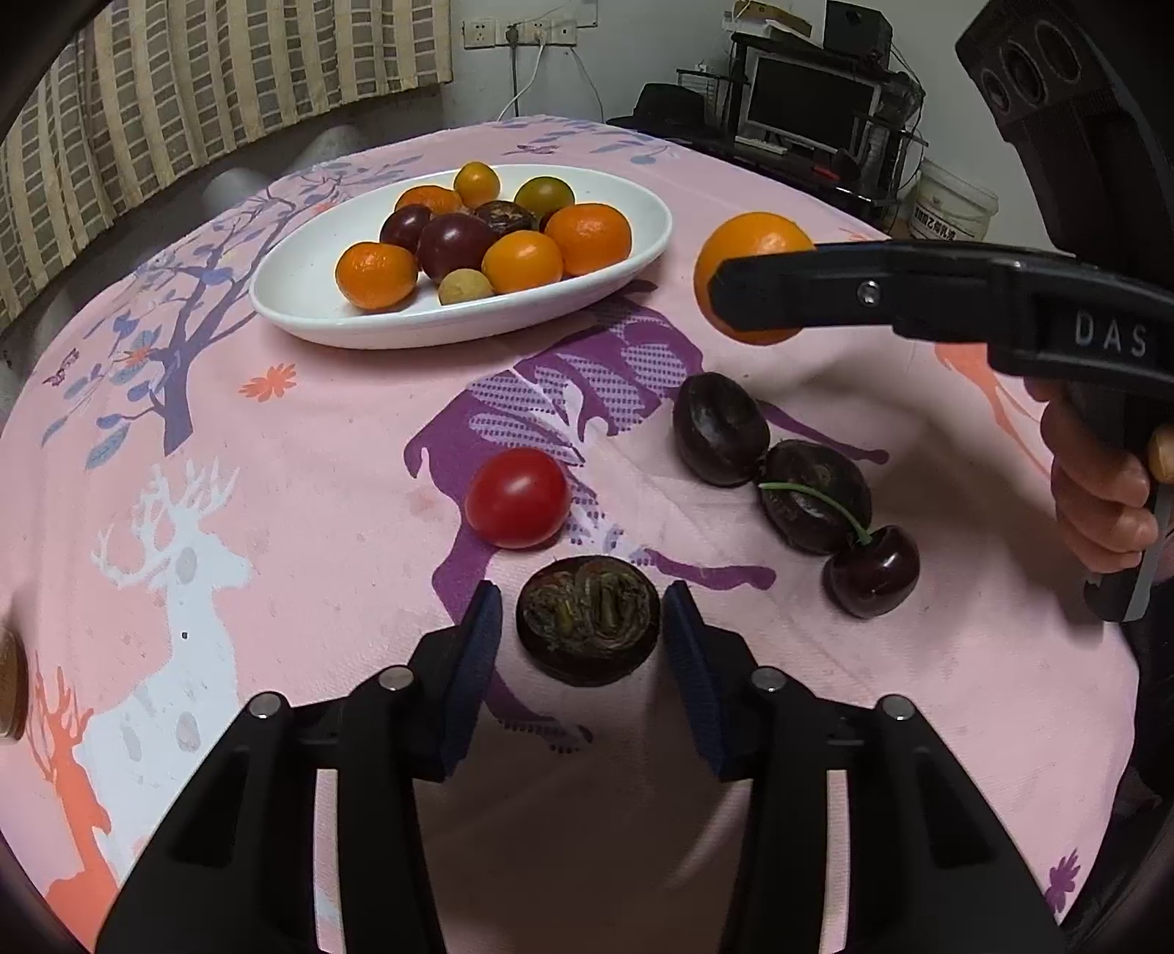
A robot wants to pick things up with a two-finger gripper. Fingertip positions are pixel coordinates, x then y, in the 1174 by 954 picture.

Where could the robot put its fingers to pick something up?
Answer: [[713, 539], [836, 437]]

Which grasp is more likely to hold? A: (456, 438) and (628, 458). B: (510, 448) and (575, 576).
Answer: B

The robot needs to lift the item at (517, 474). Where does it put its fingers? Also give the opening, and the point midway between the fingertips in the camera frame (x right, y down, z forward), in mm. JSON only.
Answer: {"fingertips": [[429, 520], [615, 508]], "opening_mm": 58, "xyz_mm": [-18, 10, 136]}

